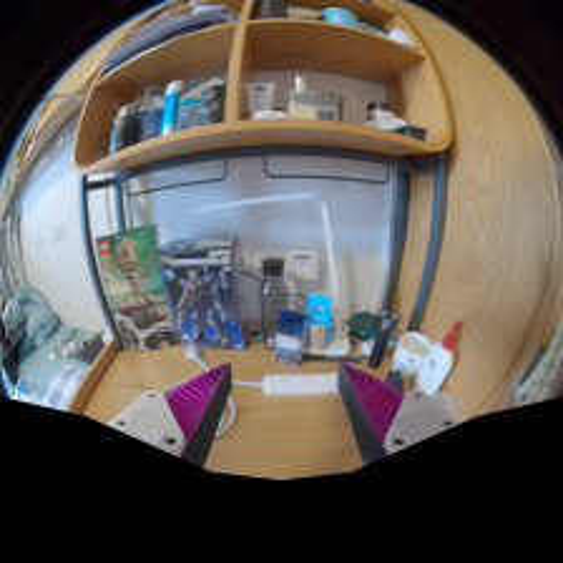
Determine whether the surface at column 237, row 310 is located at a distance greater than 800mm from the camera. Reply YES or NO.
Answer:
NO.
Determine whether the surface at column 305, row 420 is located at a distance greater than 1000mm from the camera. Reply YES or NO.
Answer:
NO.
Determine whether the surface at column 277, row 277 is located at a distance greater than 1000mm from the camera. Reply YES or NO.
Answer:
NO.
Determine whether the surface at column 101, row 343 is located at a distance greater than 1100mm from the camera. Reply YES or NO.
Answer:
NO.
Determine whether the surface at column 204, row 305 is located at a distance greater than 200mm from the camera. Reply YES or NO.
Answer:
YES.
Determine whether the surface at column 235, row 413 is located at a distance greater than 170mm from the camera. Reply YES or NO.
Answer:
YES.
